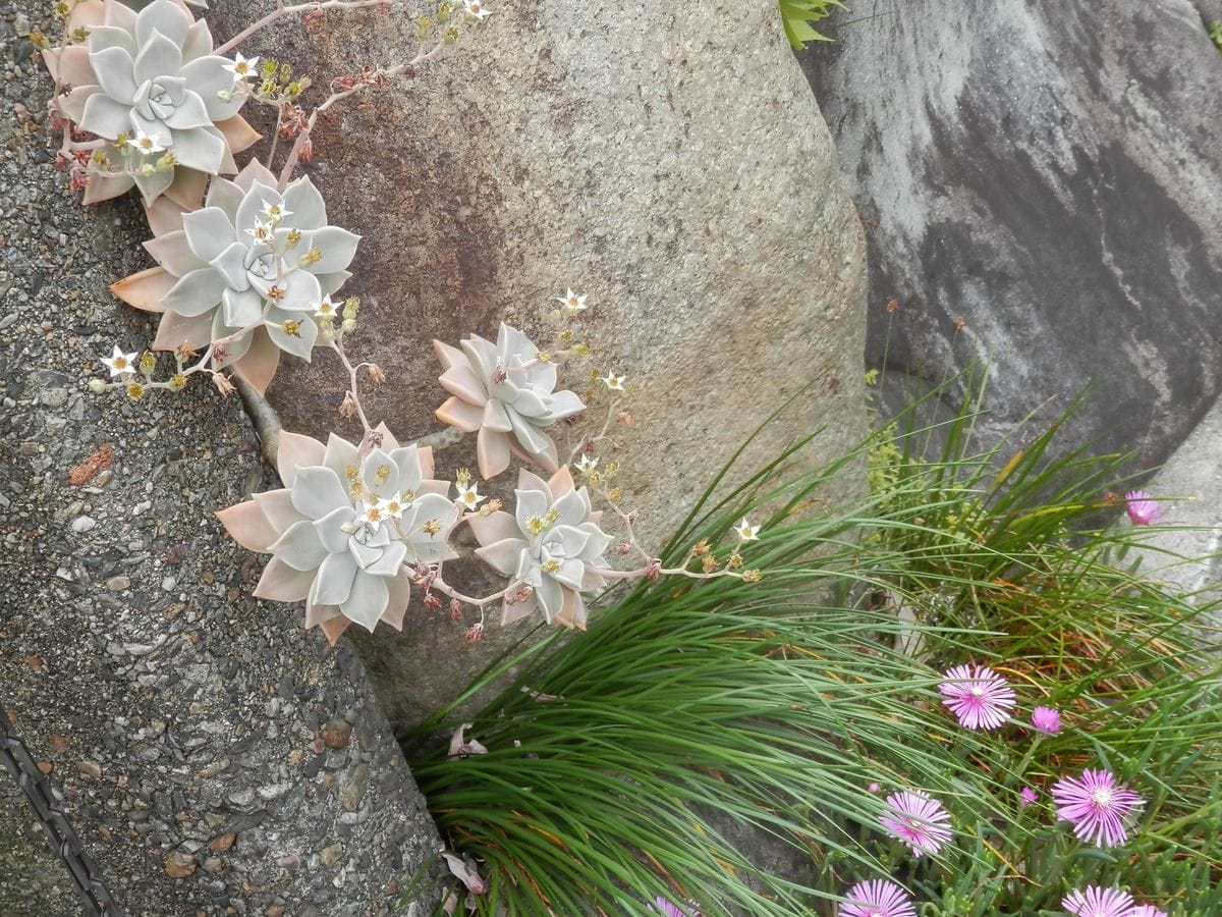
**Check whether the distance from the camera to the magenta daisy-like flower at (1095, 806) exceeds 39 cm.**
Yes

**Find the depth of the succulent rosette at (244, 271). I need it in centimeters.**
68.8 cm

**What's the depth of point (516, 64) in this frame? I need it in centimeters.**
78.2 cm

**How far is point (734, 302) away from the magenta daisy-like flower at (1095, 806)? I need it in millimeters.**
321 mm

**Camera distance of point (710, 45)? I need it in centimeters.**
83.1 cm

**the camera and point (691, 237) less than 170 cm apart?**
Yes

